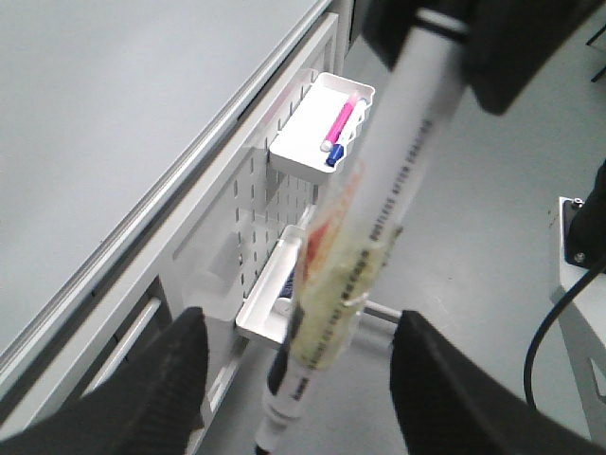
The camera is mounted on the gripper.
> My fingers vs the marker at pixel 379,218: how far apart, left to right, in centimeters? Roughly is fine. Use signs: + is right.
2
